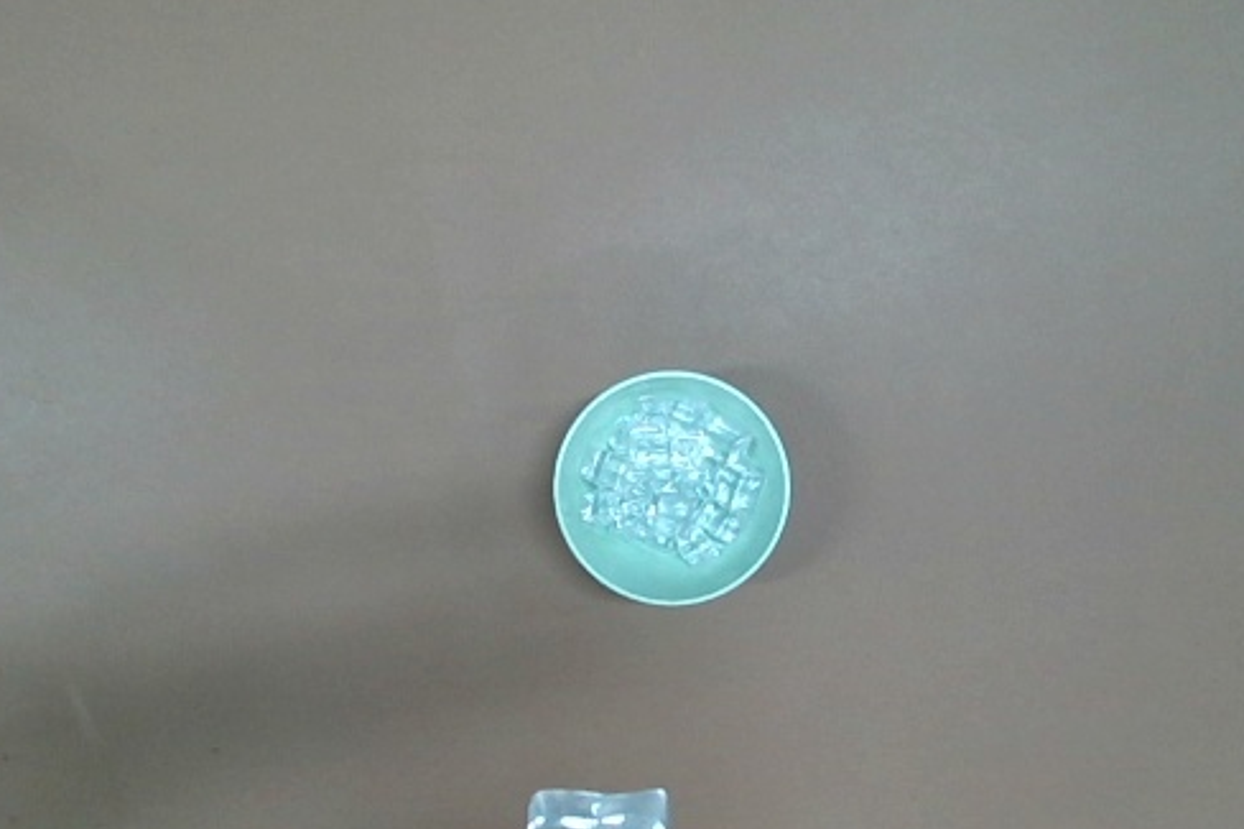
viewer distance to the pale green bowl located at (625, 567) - 59.1 cm.
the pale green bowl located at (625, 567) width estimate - 13.4 cm.
